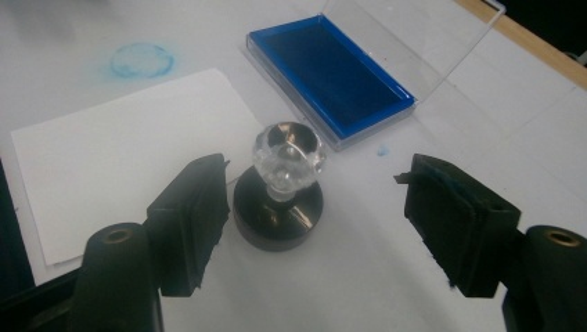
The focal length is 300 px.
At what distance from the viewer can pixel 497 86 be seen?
0.31m

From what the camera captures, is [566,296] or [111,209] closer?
[566,296]

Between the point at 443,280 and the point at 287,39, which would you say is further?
the point at 287,39

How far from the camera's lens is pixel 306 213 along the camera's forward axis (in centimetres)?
17.2

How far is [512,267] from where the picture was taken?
68mm

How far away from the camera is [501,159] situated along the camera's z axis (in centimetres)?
25.1

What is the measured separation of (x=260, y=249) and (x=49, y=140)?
6.19 inches

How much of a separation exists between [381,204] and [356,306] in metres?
0.07

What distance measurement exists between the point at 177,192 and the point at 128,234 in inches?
0.56

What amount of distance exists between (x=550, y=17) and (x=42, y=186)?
1980mm

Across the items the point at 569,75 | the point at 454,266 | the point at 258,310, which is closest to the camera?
the point at 454,266

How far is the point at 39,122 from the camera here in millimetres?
203

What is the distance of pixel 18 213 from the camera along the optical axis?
16.9 centimetres

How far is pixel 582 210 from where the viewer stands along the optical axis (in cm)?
23.5

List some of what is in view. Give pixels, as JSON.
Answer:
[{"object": "stamp", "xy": [280, 190]}]

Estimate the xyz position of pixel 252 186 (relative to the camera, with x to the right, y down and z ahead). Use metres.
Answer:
(-0.023, 0.012, 0.173)

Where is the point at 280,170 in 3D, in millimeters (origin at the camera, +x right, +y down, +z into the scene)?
(-6, 2, 134)

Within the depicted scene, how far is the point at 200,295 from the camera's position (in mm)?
161
